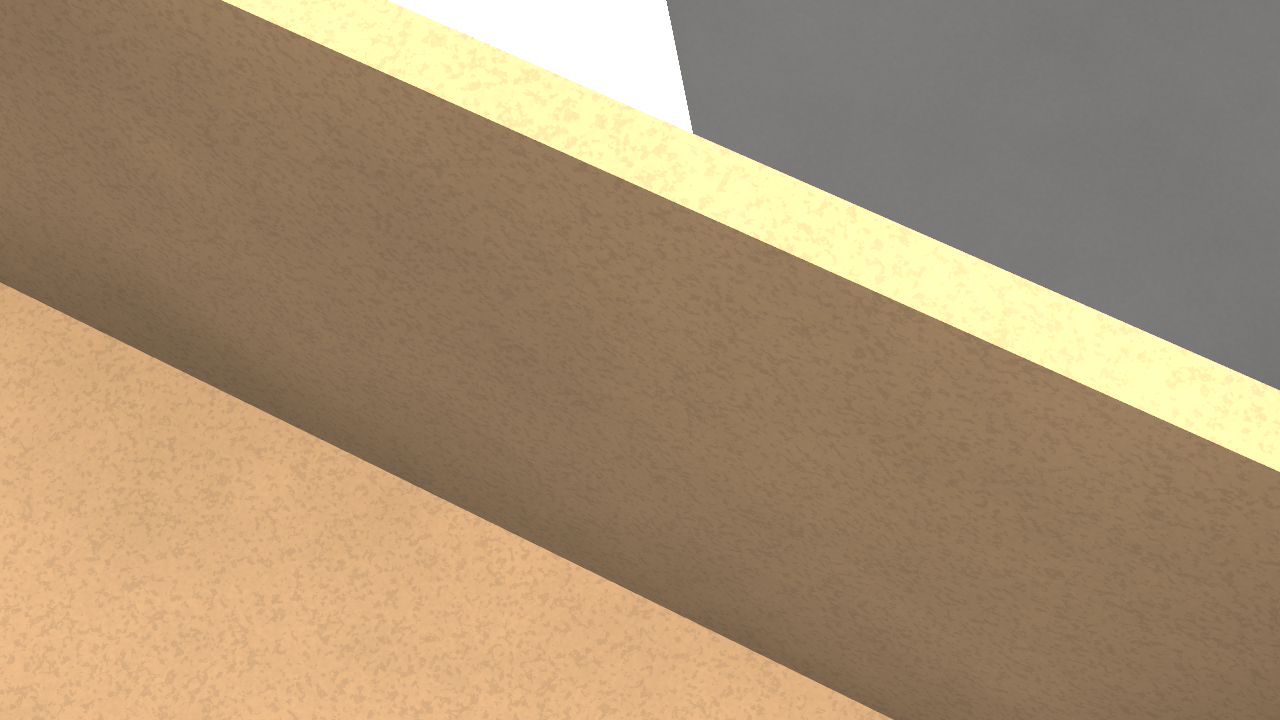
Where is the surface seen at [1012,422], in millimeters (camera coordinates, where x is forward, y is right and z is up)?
(212, 39, -7)

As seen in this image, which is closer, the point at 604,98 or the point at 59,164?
the point at 604,98

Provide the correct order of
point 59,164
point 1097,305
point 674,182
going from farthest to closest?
1. point 1097,305
2. point 59,164
3. point 674,182

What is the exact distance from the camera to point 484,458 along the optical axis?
0.295 m

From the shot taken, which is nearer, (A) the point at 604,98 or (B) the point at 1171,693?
(A) the point at 604,98

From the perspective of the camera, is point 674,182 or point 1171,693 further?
point 1171,693

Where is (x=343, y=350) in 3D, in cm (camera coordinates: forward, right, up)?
(28.6, -4.2, 0.1)

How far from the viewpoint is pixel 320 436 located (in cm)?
32.2

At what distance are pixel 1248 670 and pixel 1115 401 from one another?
0.172 feet

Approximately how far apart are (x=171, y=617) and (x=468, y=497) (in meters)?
0.049

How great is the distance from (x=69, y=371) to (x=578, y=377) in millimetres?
111

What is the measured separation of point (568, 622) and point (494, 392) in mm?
52

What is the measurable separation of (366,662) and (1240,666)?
0.133 m

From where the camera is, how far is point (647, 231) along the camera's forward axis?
21.5cm

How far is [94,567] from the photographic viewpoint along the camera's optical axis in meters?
0.312

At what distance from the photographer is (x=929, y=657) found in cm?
27.6

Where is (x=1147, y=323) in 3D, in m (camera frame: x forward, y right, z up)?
(0.340, 0.085, 0.006)

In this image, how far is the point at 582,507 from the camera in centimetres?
29.2

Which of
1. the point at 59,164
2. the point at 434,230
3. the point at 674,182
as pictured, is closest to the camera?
the point at 674,182

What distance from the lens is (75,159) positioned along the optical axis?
0.275 metres

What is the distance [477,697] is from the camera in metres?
0.304

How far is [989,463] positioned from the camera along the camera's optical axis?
0.221 metres

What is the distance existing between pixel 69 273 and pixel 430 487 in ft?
0.213
